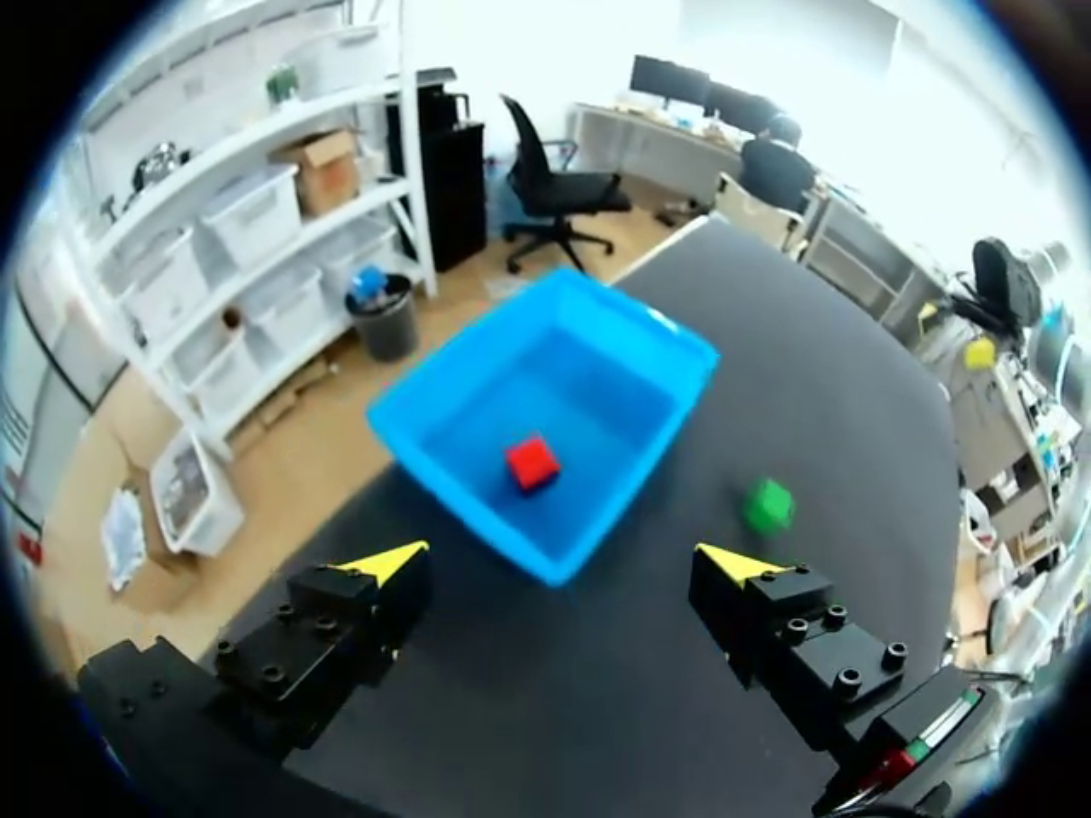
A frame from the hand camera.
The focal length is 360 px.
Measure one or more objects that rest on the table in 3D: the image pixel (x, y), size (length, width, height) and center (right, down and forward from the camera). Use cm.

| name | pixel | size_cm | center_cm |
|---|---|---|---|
| green cube | [769, 508] | [4.0, 3.5, 2.9] | [18.8, 8.5, 25.7] |

